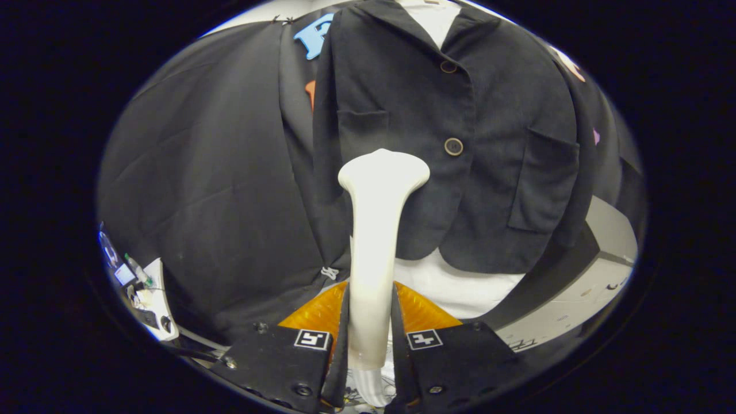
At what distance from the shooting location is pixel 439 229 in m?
0.231

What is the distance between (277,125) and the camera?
69.6cm

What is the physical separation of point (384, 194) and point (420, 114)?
130 mm

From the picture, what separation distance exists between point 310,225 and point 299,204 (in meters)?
0.189

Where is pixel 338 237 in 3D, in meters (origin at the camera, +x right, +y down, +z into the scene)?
(-0.225, 0.213, 1.189)

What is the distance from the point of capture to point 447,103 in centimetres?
16.7

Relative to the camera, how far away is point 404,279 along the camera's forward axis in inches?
11.68

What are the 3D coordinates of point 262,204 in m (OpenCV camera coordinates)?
(-0.532, -0.027, 0.776)

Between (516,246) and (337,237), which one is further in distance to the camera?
(337,237)

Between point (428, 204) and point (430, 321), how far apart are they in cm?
17.3

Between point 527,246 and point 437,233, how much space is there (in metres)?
0.140

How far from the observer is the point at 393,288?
126 mm

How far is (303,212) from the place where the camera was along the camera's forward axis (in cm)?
99.1

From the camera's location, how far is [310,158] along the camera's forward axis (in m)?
0.790

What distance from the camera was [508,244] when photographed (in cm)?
19.6

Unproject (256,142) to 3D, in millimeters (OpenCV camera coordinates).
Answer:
(-517, -336, 645)

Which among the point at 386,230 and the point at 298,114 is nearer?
the point at 386,230

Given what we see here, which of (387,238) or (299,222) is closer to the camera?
(387,238)

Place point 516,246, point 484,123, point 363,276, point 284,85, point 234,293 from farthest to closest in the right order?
point 234,293, point 284,85, point 516,246, point 484,123, point 363,276

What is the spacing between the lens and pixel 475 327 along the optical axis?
60 millimetres

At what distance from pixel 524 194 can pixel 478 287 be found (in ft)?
0.589

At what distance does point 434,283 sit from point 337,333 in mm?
240

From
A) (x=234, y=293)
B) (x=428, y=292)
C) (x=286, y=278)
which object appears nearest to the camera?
(x=428, y=292)
